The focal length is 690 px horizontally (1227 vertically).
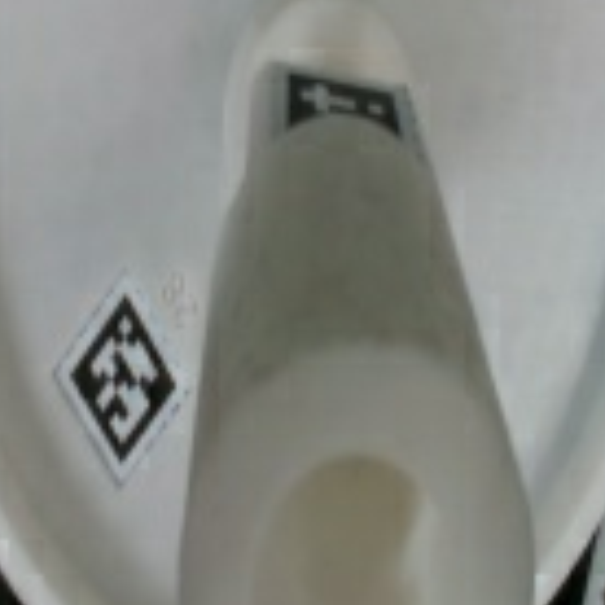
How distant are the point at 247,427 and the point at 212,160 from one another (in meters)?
0.100

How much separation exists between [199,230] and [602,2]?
0.351 feet

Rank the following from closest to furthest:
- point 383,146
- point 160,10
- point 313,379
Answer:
point 313,379 → point 383,146 → point 160,10

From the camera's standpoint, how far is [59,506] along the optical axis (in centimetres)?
18.2

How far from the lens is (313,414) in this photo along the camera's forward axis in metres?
0.079

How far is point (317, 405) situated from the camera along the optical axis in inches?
3.09

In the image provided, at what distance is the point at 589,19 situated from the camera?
0.180m

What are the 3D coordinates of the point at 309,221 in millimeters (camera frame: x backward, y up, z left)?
(-93, 6, -1)

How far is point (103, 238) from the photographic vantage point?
17.3 cm

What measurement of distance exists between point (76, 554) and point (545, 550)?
12.8 centimetres

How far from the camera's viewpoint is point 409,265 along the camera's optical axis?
8.8 centimetres

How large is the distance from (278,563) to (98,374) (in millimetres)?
107

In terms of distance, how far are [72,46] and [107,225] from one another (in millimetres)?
26

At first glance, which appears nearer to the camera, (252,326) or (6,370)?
(252,326)

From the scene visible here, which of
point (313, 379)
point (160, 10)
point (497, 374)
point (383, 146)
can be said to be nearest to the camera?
point (313, 379)

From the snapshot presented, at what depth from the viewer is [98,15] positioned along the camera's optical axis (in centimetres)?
16.3

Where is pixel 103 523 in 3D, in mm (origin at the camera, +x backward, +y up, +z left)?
(-186, -34, 54)

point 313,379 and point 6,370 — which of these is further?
point 6,370

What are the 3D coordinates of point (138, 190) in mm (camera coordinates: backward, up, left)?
(-172, 16, 41)

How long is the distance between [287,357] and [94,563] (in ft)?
0.411

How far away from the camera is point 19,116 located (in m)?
0.165

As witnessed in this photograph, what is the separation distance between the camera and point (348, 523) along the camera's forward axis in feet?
0.292
